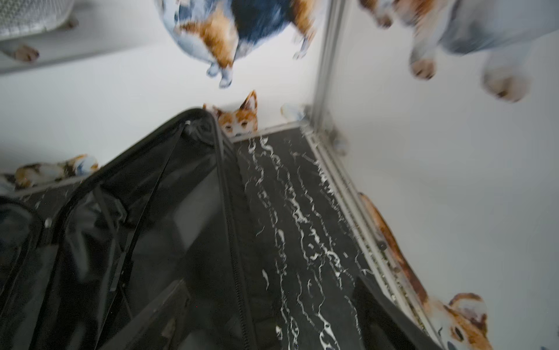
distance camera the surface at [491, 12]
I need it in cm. About 19.4 centimetres.
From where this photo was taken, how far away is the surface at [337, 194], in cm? About 46.2 centimetres.
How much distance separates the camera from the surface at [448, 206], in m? About 0.282 metres.
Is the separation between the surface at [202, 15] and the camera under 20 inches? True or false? True.
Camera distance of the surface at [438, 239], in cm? About 31.1 centimetres.
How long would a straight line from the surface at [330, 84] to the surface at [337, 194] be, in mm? About 260 millimetres.
